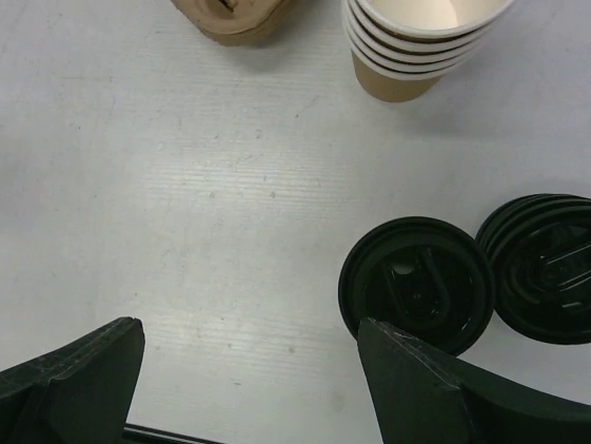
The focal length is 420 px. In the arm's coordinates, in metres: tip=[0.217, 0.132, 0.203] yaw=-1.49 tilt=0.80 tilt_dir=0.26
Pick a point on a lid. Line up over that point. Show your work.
Lid: pixel (416, 274)
Spot straight below the gripper: (292, 254)
Offset right in the image ≈ 0.079 m
Offset up in the image ≈ -0.001 m
Image right, in the arm's axes = (cos(yaw), sin(yaw)) = (cos(-1.49), sin(-1.49)) = (0.081, -0.997)
Image up, in the arm's axes = (-sin(yaw), cos(yaw)) = (0.997, 0.081)
Move = offset right · image right + offset up · image up = 0.079 · (0.081, -0.997) + (-0.001) · (0.997, 0.081) = (0.005, -0.079) m
Target = tip + move = (0.217, 0.132) + (0.005, -0.079) = (0.222, 0.053) m
Distance to move = √(0.005² + (-0.079)²) = 0.079 m
Already lined up (within 0.02 m)? 0.079 ≥ 0.02, so no
